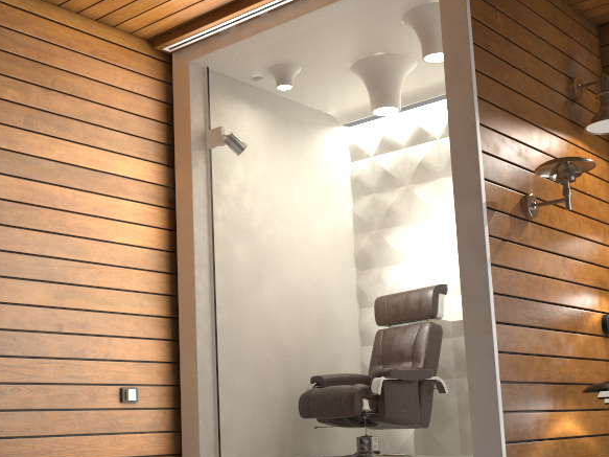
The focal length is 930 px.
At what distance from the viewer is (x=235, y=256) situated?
5739 millimetres

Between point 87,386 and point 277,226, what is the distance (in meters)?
1.80

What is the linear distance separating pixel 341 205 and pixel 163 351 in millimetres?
1967

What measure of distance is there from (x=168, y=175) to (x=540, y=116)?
7.17 ft

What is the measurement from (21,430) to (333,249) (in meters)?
2.77

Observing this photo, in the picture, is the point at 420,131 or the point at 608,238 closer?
the point at 608,238

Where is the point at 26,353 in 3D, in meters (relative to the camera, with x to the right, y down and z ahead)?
(-1.42, 0.64, 4.61)

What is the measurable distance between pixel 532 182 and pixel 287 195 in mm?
1934

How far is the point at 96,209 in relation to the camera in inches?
203

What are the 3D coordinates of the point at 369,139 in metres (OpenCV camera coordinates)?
(0.47, -0.65, 6.87)

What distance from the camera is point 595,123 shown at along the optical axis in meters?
5.24

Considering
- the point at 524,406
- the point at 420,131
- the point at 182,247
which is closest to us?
the point at 524,406

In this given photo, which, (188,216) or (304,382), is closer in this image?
(188,216)

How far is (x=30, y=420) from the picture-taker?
4564mm

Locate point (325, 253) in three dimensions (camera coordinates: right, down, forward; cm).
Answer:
(14, 18, 650)

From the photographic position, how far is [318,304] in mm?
6330

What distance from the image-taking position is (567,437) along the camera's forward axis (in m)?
4.70

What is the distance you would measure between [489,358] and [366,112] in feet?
9.60

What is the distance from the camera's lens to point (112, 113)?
5367mm

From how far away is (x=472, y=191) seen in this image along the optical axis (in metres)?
4.37

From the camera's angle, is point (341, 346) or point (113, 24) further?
point (341, 346)

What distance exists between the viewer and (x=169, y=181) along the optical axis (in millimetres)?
5648

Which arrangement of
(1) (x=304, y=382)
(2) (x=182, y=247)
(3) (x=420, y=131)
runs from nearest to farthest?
(2) (x=182, y=247) < (1) (x=304, y=382) < (3) (x=420, y=131)
